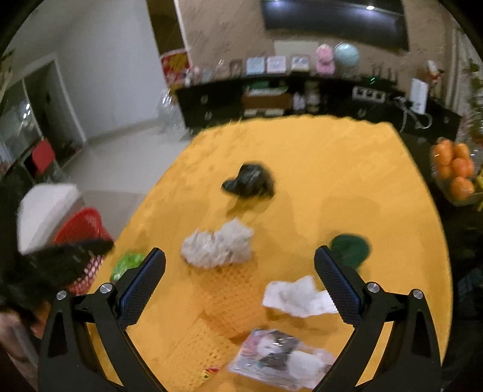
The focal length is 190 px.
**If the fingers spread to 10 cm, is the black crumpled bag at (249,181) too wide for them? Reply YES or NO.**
NO

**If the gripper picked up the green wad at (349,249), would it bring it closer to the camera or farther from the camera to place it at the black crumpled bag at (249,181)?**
Farther

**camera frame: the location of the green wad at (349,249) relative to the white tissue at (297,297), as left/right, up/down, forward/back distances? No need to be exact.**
Right: 6 cm, up: 4 cm, forward: 1 cm

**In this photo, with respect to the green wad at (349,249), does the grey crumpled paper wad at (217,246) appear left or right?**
Left

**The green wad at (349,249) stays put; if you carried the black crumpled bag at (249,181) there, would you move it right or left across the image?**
Right

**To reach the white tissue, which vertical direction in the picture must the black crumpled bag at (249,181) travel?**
Down

